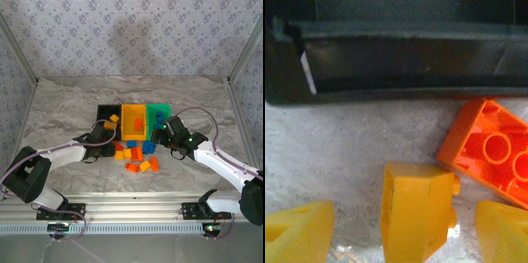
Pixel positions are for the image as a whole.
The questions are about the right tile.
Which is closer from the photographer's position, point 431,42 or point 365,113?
point 431,42

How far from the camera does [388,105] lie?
0.340 feet

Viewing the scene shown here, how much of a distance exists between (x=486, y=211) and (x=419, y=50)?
6.3 centimetres

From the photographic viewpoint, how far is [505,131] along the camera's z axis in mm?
99

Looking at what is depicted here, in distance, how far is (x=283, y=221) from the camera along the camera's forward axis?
7.1 centimetres

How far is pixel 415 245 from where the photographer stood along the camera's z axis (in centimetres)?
7.2

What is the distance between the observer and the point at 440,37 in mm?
61

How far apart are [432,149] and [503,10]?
79mm

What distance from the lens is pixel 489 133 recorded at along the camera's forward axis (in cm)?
8.9

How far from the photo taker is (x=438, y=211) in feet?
0.26

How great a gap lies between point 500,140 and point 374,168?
58 mm

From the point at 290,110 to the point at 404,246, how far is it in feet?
0.24

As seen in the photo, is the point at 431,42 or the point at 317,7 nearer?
the point at 431,42

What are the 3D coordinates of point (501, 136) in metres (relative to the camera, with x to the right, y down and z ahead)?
(0.044, 0.002, 0.088)

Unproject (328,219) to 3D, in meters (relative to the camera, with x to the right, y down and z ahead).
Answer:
(-0.028, 0.037, 0.090)

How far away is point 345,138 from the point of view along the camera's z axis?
0.10 meters
